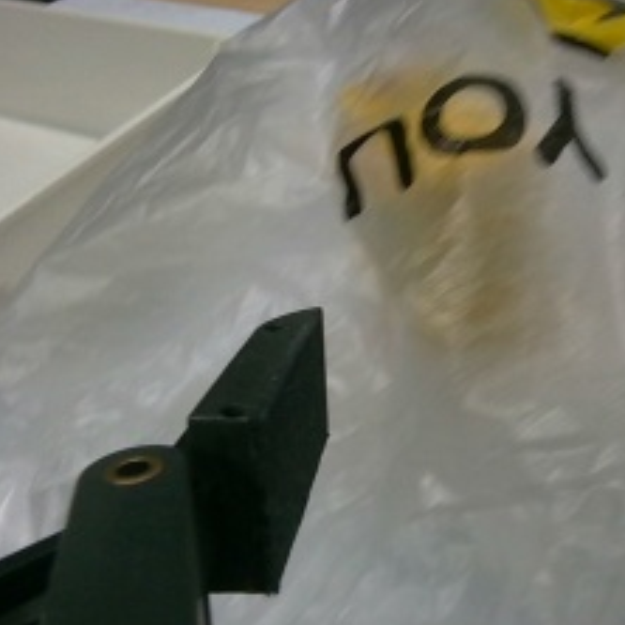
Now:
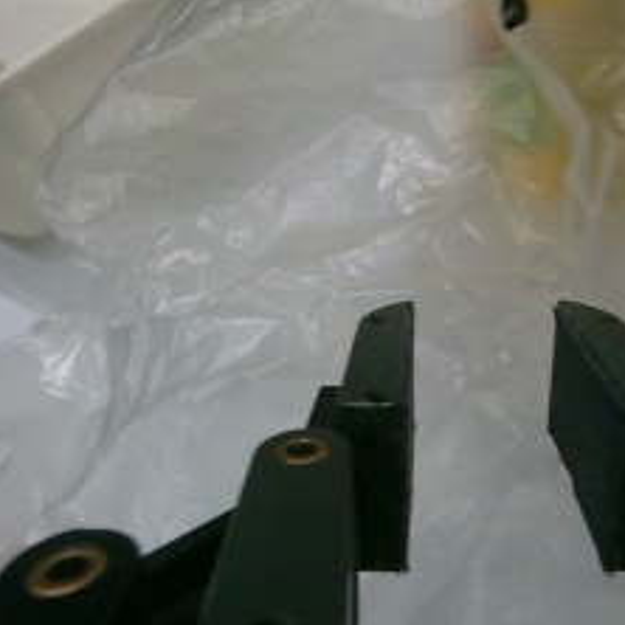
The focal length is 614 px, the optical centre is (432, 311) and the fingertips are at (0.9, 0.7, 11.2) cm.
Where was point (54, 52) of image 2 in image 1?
out of view
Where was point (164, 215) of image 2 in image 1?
[85, 375]
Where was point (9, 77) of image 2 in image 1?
out of view
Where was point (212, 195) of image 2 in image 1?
[127, 354]
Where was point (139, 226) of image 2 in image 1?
[62, 386]
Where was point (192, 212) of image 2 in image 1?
[110, 370]
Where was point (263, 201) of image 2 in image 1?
[171, 359]
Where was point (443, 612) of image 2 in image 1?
out of view
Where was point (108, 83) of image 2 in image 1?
[36, 267]
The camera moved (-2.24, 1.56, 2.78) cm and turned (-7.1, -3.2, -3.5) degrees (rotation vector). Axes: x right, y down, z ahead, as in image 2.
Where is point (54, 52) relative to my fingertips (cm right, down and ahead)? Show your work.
Same point in image 1: out of view, so can't triangulate
Depth ≈ 18.4 cm
Right of the camera ≈ -11.4 cm
Down from the camera ≈ -7.9 cm
Offset = (right, down, depth) − fingertips = (-11.4, -7.9, 18.4) − (0.9, 0.7, 11.2) = (-12.3, -8.6, 7.2) cm
Between the fingers? no
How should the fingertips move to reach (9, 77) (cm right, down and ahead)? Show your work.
Same point in image 1: out of view, so can't triangulate
Depth ≈ 17.5 cm
Right of the camera ≈ -12.2 cm
Down from the camera ≈ -6.8 cm
Offset = (right, down, depth) − fingertips = (-12.2, -6.8, 17.5) − (0.9, 0.7, 11.2) = (-13.1, -7.5, 6.3) cm
Between the fingers? no
